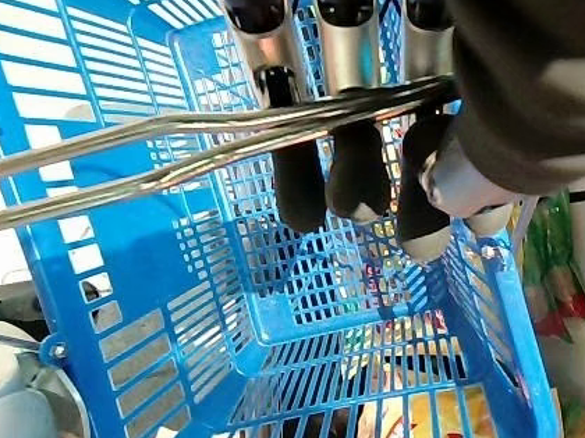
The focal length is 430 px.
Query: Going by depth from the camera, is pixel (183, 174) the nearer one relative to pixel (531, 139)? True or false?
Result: False
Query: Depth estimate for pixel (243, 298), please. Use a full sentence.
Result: The distance from the camera to pixel (243, 298) is 49 cm.
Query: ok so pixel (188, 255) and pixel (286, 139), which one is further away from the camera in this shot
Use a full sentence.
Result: When pixel (188, 255) and pixel (286, 139) are compared by camera distance, the farther is pixel (188, 255).
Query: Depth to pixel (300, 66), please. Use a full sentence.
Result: Relative to the camera, pixel (300, 66) sits at a depth of 13 cm.
